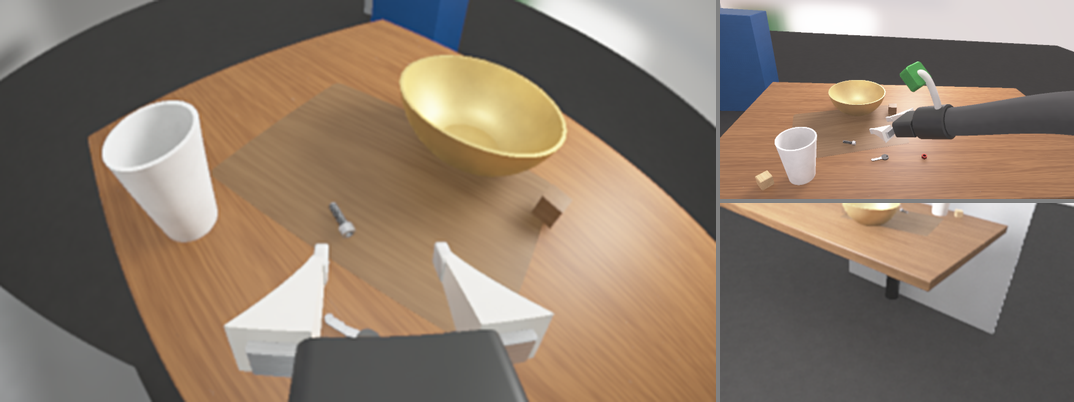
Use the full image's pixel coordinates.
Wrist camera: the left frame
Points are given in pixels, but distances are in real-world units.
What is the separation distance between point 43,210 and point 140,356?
97.4cm

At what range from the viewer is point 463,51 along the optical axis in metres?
2.145

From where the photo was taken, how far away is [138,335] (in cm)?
81.8

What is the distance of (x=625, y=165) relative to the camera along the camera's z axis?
14.89 inches

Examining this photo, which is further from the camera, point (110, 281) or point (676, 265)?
point (110, 281)

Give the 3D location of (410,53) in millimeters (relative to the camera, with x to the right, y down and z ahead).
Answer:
(91, -250, 519)

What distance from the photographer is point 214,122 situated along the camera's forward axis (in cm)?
37.4

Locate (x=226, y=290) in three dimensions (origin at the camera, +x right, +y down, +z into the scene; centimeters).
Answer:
(-10.3, 7.1, 24.2)

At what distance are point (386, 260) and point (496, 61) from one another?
2302 millimetres

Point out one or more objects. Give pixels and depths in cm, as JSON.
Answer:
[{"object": "cup", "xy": [169, 177], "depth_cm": 20.1}, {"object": "bolt", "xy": [341, 222], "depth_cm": 28.0}, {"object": "bowl", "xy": [480, 116], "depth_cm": 39.2}, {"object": "cube", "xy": [551, 206], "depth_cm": 28.5}, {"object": "key", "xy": [347, 330], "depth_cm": 22.7}]

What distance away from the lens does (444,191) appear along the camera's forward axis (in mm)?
321

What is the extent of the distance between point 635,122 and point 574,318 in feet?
8.444

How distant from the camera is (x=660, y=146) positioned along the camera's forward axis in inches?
66.30

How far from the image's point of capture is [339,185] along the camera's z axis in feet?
1.044

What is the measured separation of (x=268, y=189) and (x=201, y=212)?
0.244ft

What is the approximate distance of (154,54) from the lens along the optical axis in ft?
6.582

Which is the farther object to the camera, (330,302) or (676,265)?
(676,265)

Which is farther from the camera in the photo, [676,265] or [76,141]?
[76,141]
